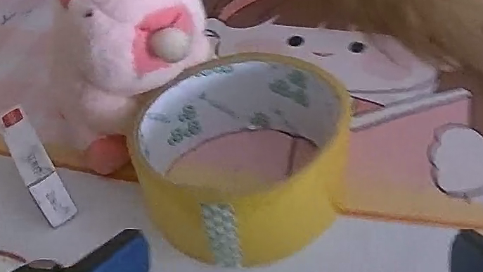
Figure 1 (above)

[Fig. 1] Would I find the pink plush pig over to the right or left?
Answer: left
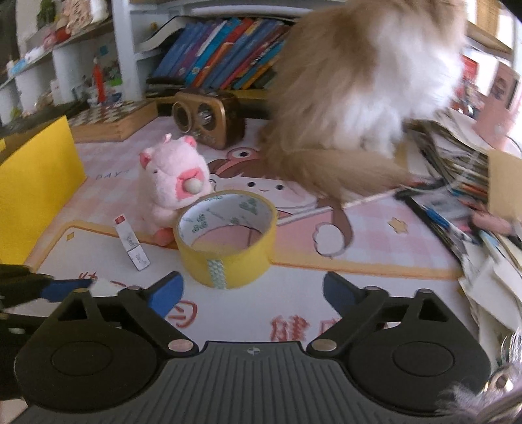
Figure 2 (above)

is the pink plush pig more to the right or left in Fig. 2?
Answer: left
